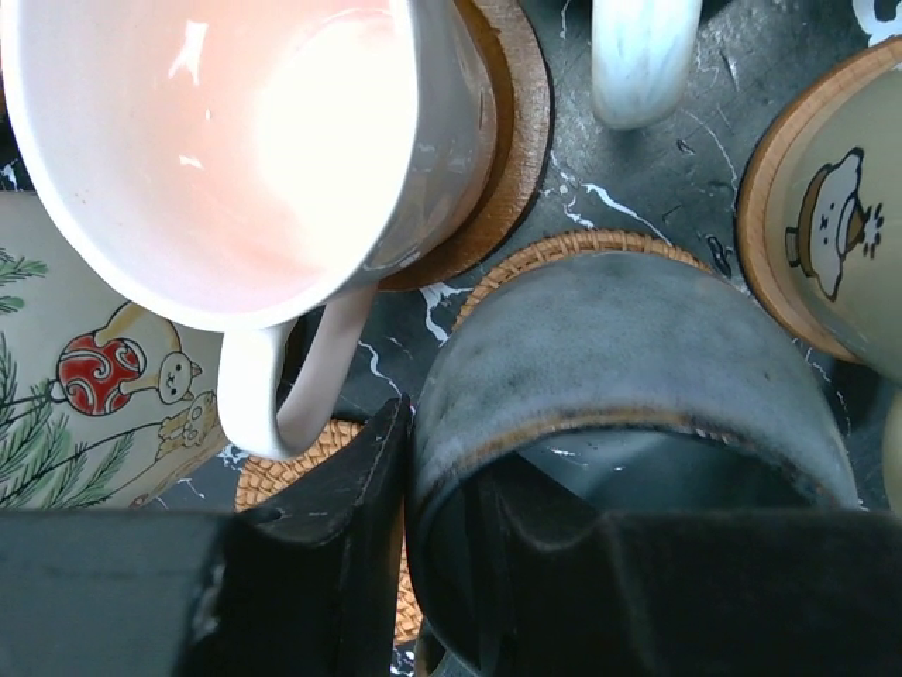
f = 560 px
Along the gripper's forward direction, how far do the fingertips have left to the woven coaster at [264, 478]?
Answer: 1 inch
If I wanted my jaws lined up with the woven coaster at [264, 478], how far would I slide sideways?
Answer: Left: 3 inches
